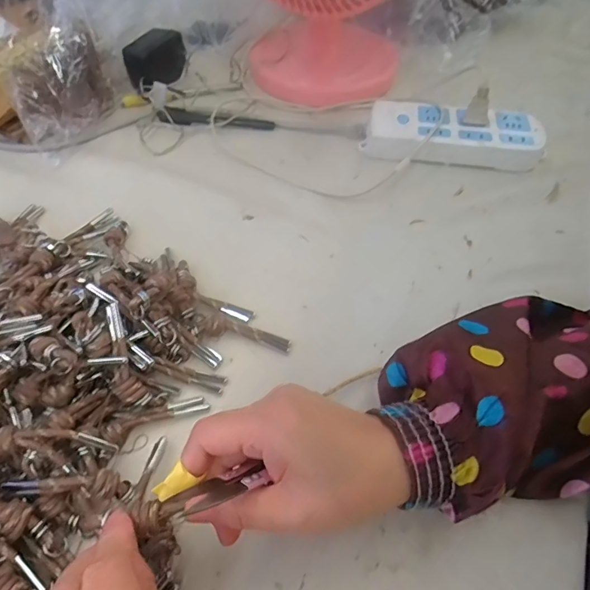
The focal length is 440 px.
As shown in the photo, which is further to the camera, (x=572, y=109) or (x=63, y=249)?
(x=572, y=109)

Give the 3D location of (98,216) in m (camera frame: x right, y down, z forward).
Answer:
(-0.183, -0.073, 0.412)

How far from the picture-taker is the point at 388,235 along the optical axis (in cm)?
41.8

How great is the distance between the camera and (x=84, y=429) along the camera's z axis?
0.277 meters

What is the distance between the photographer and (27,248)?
14.20 inches

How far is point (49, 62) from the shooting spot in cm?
44.3

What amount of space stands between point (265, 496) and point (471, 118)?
43.7 cm

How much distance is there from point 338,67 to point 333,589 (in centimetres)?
61.0

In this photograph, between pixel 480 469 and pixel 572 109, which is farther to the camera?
pixel 572 109

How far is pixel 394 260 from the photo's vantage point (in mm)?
403

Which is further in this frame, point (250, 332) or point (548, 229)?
point (548, 229)

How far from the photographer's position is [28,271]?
342mm

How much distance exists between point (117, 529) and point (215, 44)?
0.580 meters

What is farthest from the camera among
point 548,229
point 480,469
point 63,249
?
point 548,229

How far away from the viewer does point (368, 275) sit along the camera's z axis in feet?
1.288

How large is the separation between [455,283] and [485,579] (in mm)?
221

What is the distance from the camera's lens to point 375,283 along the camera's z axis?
38.7 cm

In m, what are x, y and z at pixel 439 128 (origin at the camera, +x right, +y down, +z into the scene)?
(0.154, -0.177, 0.472)

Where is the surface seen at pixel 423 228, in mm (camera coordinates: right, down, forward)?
(123, -63, 424)

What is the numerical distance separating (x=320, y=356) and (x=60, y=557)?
204 millimetres

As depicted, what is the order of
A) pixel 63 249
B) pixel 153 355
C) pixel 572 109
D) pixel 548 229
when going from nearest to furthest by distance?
pixel 153 355, pixel 63 249, pixel 548 229, pixel 572 109

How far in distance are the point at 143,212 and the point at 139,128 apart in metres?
0.147

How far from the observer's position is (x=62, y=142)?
18.37 inches
